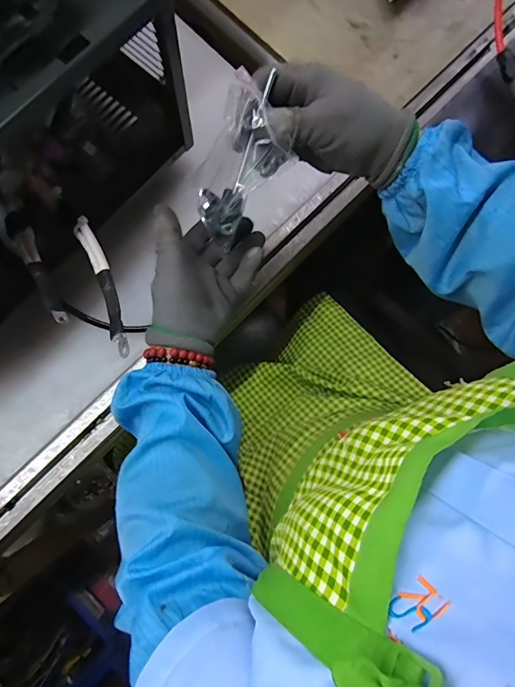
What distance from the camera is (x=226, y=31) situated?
574 mm

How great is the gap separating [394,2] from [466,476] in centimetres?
64.0

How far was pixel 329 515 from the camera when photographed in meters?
0.224

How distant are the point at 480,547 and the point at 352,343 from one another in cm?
45.1

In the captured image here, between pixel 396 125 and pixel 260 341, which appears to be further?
pixel 260 341

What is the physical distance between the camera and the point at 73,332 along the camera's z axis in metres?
0.465

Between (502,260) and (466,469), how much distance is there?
0.659 ft

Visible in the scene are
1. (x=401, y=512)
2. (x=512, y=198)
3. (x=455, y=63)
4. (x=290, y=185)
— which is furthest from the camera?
(x=455, y=63)

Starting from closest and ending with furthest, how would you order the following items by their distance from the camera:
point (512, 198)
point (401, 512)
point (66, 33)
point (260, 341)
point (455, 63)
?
point (401, 512)
point (66, 33)
point (512, 198)
point (455, 63)
point (260, 341)

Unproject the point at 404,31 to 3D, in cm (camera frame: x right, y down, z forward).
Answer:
(20.6, -43.8, 55.2)

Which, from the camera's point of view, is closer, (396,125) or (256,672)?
(256,672)

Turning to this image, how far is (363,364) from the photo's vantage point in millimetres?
601

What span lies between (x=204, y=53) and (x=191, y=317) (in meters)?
0.421

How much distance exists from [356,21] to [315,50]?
7.1cm

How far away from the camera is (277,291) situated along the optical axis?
45.90 inches

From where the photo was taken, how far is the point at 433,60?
0.549 m

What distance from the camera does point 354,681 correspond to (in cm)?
14.6

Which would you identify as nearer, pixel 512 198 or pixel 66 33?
pixel 66 33

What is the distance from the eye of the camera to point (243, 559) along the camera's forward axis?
0.299 metres

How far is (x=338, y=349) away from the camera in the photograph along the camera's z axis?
623mm

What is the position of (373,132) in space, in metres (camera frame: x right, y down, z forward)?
(0.093, -0.168, 0.313)

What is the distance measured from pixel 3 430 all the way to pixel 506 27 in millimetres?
867

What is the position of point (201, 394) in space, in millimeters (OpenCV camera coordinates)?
(-48, 44, 339)
